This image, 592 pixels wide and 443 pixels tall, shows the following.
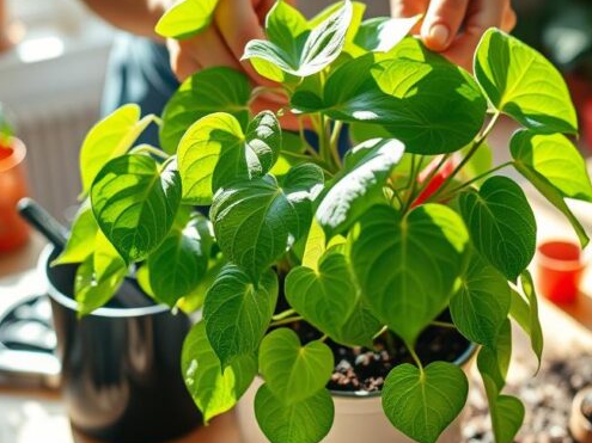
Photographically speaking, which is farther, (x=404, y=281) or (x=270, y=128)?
(x=270, y=128)

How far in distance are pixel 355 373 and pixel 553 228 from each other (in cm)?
60

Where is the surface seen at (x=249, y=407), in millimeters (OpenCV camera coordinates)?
(-39, 157, 835)

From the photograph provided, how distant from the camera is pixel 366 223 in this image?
572mm

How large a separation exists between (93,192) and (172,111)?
0.11 meters

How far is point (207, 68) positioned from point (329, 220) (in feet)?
1.03

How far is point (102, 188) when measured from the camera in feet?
2.36

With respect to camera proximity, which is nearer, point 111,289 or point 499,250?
point 499,250

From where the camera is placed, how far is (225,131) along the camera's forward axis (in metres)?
0.70

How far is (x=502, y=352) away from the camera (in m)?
0.75

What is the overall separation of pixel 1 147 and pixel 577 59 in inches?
64.9

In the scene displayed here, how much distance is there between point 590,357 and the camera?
43.5 inches

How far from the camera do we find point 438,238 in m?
0.56

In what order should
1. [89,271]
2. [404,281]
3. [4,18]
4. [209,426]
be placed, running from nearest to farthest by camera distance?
[404,281] → [89,271] → [209,426] → [4,18]

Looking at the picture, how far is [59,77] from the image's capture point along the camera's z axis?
2.23 metres

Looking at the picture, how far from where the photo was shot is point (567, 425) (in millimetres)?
1007

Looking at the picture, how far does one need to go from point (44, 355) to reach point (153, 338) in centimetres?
24

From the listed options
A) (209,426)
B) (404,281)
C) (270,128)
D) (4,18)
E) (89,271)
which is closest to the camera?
(404,281)

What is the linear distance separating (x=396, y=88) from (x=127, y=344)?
1.31 feet

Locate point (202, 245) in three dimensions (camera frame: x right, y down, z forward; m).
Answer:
(-0.07, 0.02, 0.78)

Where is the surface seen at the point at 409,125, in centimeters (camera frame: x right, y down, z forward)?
(7, -6, 62)

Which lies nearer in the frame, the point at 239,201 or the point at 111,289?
the point at 239,201

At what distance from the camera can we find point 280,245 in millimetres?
622
